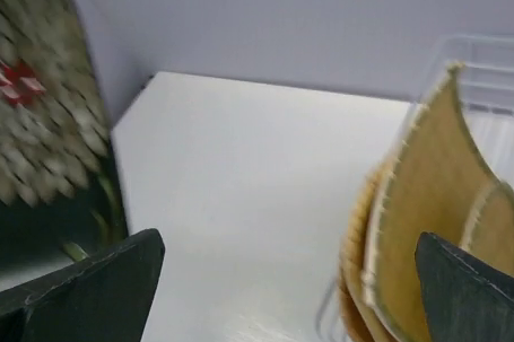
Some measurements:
hmm, the woven plate located at 363,325... left of my hand or right? Answer: right
What depth does the camera see the woven plate located at 363,325 at (millimetres)? A rough figure will do. Write numbers in words. Answer: three hundred forty-eight millimetres
